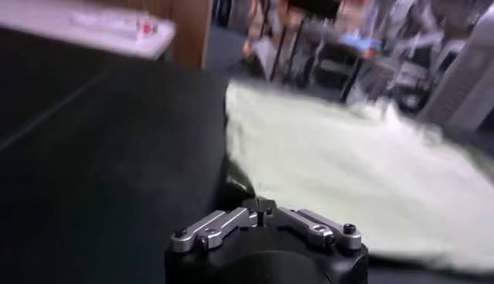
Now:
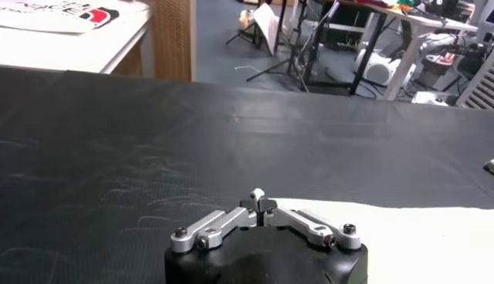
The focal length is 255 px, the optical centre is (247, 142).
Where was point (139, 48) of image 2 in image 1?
[164, 57]
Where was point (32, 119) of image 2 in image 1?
[125, 72]
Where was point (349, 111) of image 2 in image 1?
[294, 97]
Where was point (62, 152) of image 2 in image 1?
[142, 85]
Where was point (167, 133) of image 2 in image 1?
[191, 88]
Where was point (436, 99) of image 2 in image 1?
hidden
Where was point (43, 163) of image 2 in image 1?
[135, 87]
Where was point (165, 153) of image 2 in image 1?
[191, 94]
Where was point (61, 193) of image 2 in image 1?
[146, 97]
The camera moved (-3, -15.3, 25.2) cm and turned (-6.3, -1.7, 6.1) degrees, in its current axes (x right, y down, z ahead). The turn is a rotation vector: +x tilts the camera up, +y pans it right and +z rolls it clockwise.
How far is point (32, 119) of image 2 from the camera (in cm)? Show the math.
Same point in image 1: (125, 72)
Lens distortion: small
Corrected for the turn = (125, 72) rotated by (6.3, 1.7, -6.1) degrees = (122, 56)
Disparity in x = 122 - 32 = 90 px
Pixels from centre = 122 - 247 = -125 px
Depth = (focal length · move right - pixels from centre · move ahead) / disparity = (255 · (-3) - (-125) · 25.2) / 90 = (-765 - (-3150)) / 90 = 2385 / 90 = 26.5 cm
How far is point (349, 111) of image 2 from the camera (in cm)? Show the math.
Same point in image 1: (294, 97)
Lens distortion: small
Corrected for the turn = (294, 97) rotated by (6.3, 1.7, -6.1) degrees = (297, 62)
Disparity in x = 297 - 349 = -52 px
Pixels from centre = 297 - 247 = 50 px
Depth = (focal length · move right - pixels from centre · move ahead) / disparity = (255 · (-3) - 50 · 25.2) / (-52) = (-765 - 1260) / (-52) = -2025 / (-52) = 38.9 cm
